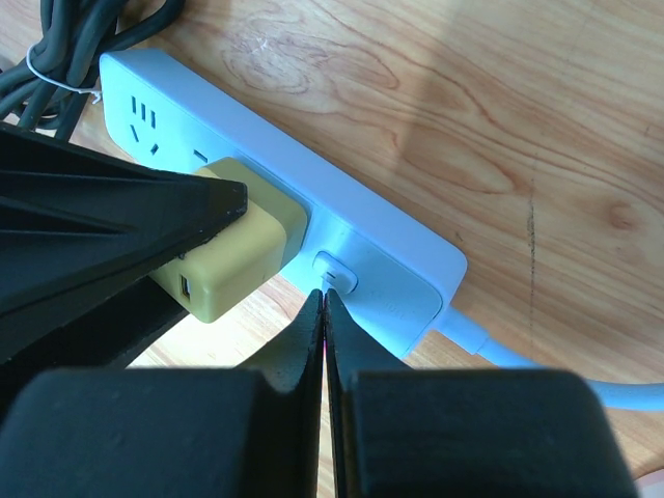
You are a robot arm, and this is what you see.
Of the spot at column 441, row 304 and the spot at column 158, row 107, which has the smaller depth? The spot at column 441, row 304
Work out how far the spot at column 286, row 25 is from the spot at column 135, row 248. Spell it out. Ten centimetres
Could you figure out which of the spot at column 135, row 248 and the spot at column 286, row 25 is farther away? The spot at column 286, row 25
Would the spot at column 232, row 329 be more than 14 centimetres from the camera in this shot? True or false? True
